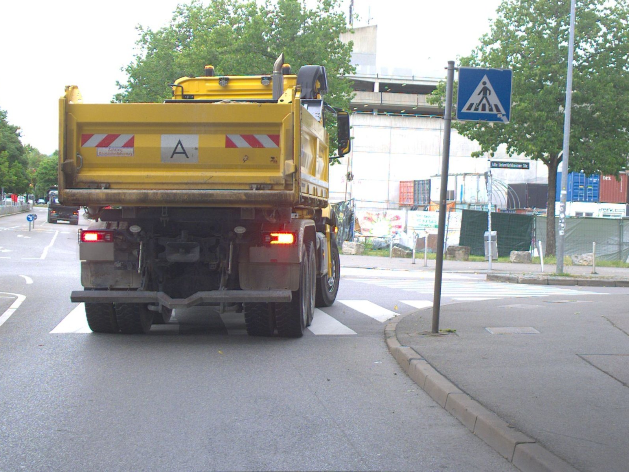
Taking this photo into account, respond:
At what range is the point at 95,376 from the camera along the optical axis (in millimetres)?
11600

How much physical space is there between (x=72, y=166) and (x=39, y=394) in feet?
13.1

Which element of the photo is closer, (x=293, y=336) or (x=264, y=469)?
(x=264, y=469)

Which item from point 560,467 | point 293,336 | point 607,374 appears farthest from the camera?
point 293,336

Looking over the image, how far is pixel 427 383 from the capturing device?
1113 cm

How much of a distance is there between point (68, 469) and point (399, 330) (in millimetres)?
8687

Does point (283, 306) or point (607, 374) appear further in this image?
point (283, 306)

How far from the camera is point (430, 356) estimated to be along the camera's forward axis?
12.3m

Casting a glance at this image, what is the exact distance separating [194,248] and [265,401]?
419 centimetres

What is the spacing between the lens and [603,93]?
44.9 m

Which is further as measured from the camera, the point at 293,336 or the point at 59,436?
the point at 293,336

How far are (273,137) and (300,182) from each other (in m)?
0.56

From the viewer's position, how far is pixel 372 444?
853 cm

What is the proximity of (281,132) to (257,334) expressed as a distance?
8.82 feet

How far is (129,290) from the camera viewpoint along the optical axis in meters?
14.7

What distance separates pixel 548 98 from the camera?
4513 centimetres

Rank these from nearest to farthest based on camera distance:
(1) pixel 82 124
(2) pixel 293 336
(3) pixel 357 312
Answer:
(1) pixel 82 124, (2) pixel 293 336, (3) pixel 357 312

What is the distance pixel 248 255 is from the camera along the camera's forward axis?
14.7 m

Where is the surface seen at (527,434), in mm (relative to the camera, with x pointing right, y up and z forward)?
(1308, -1207, 8277)

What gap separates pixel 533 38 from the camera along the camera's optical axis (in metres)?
48.9

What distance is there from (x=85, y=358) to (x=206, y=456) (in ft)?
17.4

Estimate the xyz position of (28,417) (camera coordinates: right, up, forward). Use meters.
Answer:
(-1.96, -1.23, 9.19)

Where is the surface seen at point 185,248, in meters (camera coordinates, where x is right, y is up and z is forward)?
(-1.36, -0.13, 14.20)
